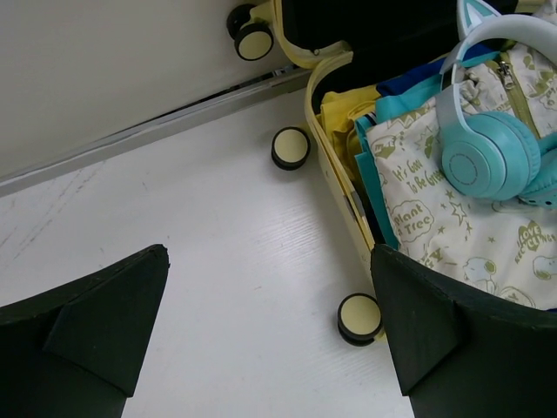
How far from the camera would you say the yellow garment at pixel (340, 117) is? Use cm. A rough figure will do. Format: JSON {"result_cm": 42}
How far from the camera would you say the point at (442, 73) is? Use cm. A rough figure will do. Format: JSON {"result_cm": 35}
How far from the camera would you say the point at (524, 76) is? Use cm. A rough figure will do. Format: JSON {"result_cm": 37}
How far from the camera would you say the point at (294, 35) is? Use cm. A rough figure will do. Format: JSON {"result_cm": 43}
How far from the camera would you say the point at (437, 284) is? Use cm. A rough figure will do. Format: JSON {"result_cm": 9}
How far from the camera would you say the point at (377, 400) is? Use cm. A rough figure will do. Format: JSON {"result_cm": 42}
